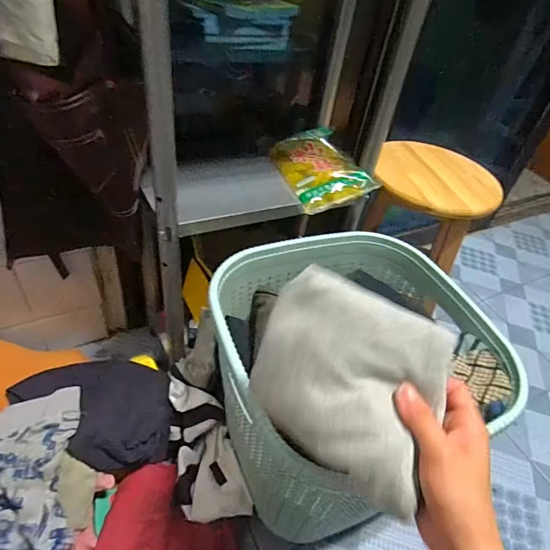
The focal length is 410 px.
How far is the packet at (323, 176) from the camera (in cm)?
74.4
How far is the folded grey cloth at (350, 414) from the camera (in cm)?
33.6
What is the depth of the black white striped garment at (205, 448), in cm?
69.0
